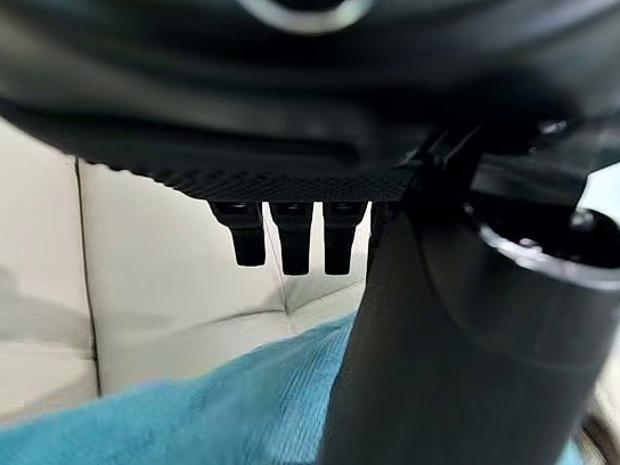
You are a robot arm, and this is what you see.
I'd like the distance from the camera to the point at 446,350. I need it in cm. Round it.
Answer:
7 cm
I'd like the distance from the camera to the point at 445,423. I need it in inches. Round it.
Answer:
3 in
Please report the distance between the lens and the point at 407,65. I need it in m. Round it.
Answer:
0.05 m
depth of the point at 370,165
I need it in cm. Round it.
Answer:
7 cm
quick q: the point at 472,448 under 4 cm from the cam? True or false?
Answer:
false
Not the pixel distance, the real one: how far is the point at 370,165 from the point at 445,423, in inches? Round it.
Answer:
2 in
